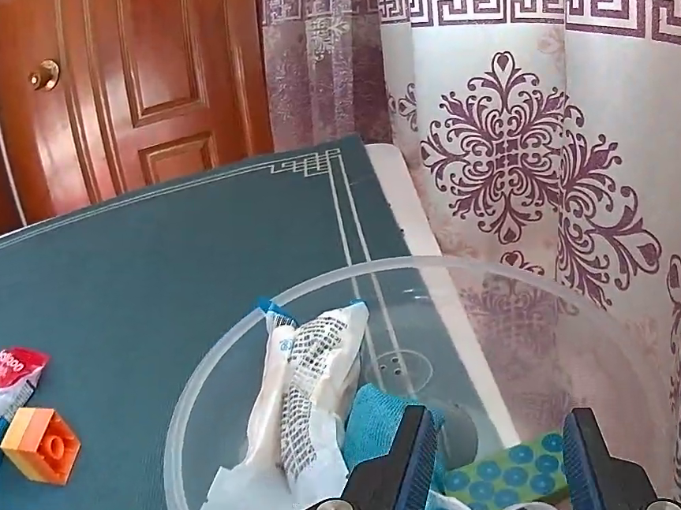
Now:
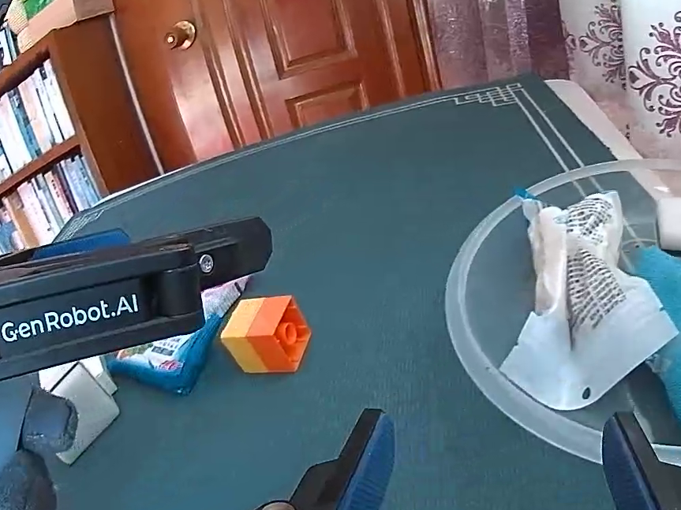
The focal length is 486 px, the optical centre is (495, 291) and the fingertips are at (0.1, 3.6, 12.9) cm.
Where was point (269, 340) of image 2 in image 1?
[34, 455]
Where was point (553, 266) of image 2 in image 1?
[264, 404]
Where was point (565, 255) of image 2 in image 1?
[279, 389]
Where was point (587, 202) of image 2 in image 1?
[317, 322]
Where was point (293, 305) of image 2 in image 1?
[57, 418]
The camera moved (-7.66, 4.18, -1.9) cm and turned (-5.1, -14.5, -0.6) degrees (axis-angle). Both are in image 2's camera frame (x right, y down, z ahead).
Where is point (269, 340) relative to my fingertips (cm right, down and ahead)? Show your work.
In image 1: (34, 455)
Lens distortion: too large to triangulate
Depth by eye ≈ 24.1 cm
Right of the camera ≈ -12.1 cm
Down from the camera ≈ 2.6 cm
From the fingertips = (right, down, depth) - fingertips = (-12.1, 2.6, 24.1) - (0.1, 3.6, 12.9) = (-12.2, -1.0, 11.2) cm
Between the fingers? no
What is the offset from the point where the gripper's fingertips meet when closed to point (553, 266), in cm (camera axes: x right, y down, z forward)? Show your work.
In image 1: (264, 404)
Lens distortion: too large to triangulate
Depth by eye ≈ 23.0 cm
Right of the camera = (x - centre x) · depth / focal length = (553 - 495) · 23.0 / 486 = 2.7 cm
Down from the camera = (y - centre y) · depth / focal length = (266 - 291) · 23.0 / 486 = -1.2 cm
From the fingertips = (right, down, depth) - fingertips = (2.7, -1.2, 23.0) - (0.1, 3.6, 12.9) = (2.6, -4.8, 10.1) cm
Between the fingers? no
